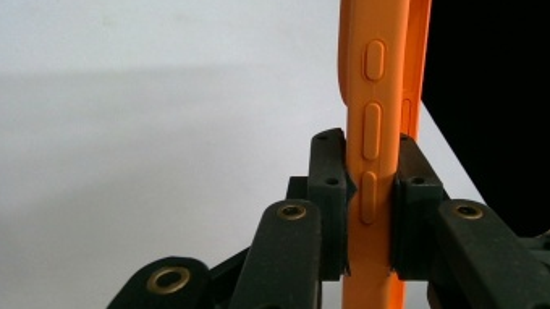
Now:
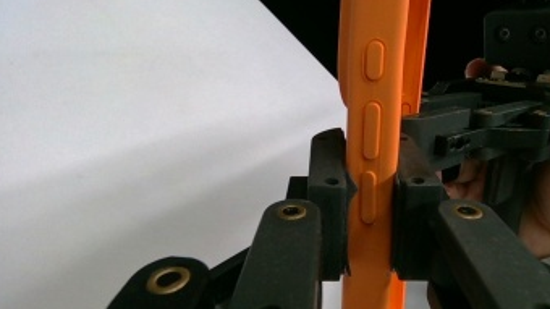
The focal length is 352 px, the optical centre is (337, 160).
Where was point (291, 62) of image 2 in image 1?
hidden
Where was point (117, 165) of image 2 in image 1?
[234, 133]
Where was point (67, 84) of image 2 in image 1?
[200, 46]
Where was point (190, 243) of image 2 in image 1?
hidden
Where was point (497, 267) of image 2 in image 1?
on the gripper
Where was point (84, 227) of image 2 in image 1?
[209, 187]
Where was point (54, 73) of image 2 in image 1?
[190, 32]
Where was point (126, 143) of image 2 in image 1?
[242, 112]
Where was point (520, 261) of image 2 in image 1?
on the gripper
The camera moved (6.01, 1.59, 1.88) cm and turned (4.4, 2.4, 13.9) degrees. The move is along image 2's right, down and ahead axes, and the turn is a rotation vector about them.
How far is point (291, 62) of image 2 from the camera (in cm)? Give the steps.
Match in image 1: hidden, so can't triangulate
Depth by eye ≈ 49.1 cm
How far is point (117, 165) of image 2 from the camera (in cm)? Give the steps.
Match in image 1: (234, 133)
Lens distortion: small
With the camera's turn undone = (234, 133) rotated by (-4.4, -2.4, -13.9) degrees = (218, 187)
Disparity in x = 218 - 117 = 101 px
Pixels from centre = 218 - 337 = -119 px
Depth = (focal length × move right - pixels from centre × move ahead) / disparity = (352 × 6.01 - (-119) × 1.88) / 101 = (2115.52 - (-223.72)) / 101 = 2339.24 / 101 = 23.2 cm
